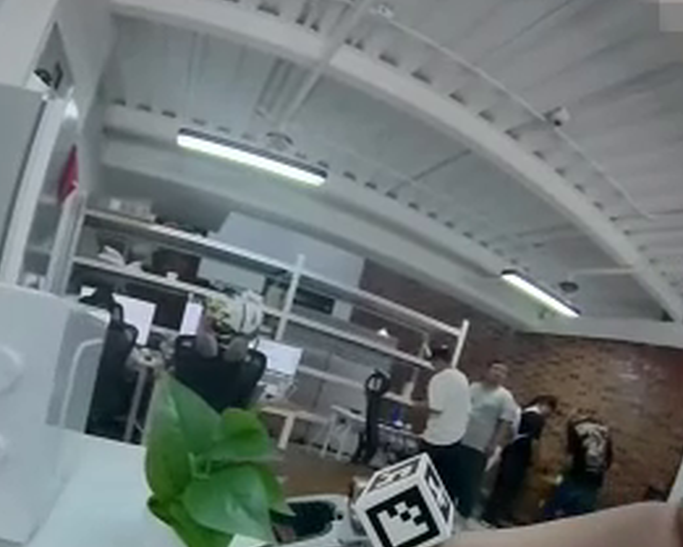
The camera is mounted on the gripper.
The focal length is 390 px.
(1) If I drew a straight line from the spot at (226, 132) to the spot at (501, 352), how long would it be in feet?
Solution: 14.3ft
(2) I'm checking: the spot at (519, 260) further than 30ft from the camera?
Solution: no
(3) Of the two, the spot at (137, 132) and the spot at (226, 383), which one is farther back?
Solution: the spot at (137, 132)
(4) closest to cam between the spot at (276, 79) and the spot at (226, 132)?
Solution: the spot at (276, 79)
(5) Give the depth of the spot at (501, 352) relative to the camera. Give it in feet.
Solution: 18.5ft
